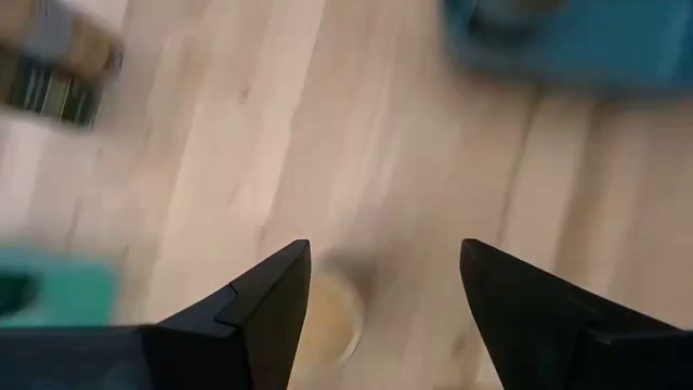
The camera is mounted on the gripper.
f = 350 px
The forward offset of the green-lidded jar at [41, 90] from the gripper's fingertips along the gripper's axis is 7.5 in.
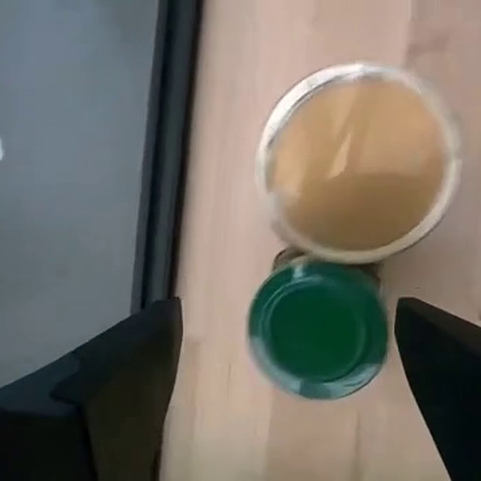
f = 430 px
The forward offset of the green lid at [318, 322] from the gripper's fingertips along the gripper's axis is 0.7 in.
